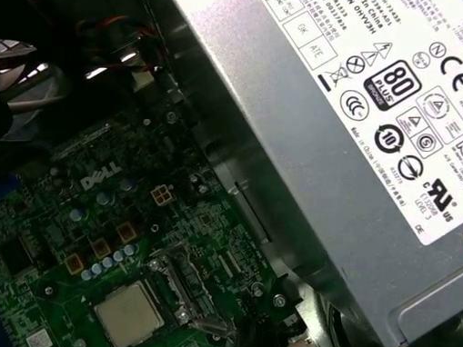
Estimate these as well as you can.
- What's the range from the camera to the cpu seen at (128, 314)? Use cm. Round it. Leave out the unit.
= 21
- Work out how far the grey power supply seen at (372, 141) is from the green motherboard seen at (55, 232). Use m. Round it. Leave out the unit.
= 0.20
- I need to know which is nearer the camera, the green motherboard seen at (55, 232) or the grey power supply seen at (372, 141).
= grey power supply
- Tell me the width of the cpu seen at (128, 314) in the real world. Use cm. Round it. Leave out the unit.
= 3
